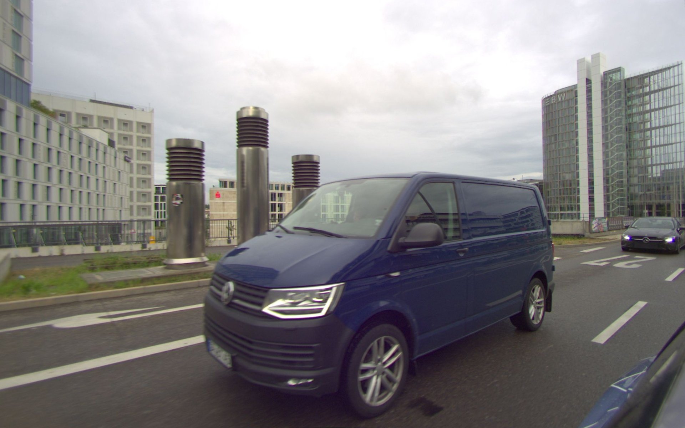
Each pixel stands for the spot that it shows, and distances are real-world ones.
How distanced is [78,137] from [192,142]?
71085 millimetres

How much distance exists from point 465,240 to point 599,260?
10.6 metres

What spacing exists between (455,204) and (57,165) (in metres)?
71.3

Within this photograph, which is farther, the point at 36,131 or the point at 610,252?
the point at 36,131

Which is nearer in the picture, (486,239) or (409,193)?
(409,193)

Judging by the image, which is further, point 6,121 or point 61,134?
point 61,134

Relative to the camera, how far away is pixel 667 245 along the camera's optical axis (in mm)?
13550

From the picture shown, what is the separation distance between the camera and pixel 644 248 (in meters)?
14.0

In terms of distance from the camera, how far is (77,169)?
209ft

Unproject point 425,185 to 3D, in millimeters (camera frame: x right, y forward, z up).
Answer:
(812, 3270, 217)

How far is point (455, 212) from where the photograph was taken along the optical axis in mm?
3717

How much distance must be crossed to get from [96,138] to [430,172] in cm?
8637

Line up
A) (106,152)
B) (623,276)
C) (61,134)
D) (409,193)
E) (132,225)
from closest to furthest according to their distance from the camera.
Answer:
(409,193), (623,276), (132,225), (61,134), (106,152)

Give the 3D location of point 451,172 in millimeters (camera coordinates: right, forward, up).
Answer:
(1255, 3909, 401)

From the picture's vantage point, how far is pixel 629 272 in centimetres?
896

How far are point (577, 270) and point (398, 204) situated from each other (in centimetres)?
838

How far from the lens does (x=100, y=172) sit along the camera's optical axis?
2848 inches

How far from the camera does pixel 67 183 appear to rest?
60221mm

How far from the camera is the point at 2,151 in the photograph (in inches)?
1770

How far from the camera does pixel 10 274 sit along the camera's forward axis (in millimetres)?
8267

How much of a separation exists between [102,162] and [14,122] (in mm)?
28052

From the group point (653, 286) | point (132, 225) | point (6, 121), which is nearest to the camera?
point (653, 286)

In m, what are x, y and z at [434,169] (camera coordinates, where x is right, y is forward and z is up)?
(0.99, 3.64, 0.40)
